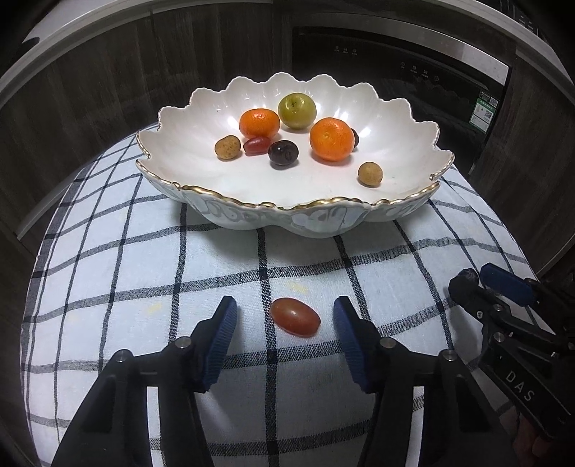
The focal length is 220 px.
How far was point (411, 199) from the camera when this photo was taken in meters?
0.102

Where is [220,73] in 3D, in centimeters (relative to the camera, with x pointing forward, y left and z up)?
(46.6, 17.9, 48.3)

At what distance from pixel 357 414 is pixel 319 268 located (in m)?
0.099

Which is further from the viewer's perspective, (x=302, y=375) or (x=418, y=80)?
(x=418, y=80)

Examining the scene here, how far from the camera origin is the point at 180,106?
0.465 meters

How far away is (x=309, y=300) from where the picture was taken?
0.136m

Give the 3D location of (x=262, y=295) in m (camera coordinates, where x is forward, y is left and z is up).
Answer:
(0.137, 0.014, -0.032)

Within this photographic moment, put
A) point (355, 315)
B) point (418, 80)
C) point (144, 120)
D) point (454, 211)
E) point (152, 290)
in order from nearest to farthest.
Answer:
point (355, 315), point (152, 290), point (454, 211), point (418, 80), point (144, 120)

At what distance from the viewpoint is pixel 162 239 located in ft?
0.531

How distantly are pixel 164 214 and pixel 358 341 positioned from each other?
18.2cm

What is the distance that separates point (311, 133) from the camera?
0.640 ft

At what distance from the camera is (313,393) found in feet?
0.330

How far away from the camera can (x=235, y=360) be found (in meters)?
0.112

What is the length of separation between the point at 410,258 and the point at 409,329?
5.8 cm

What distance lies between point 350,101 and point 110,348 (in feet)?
1.197

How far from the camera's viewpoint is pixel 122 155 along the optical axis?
0.822ft

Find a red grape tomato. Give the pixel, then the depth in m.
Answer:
[295, 316], 0.115 m

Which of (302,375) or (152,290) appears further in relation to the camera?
(152,290)
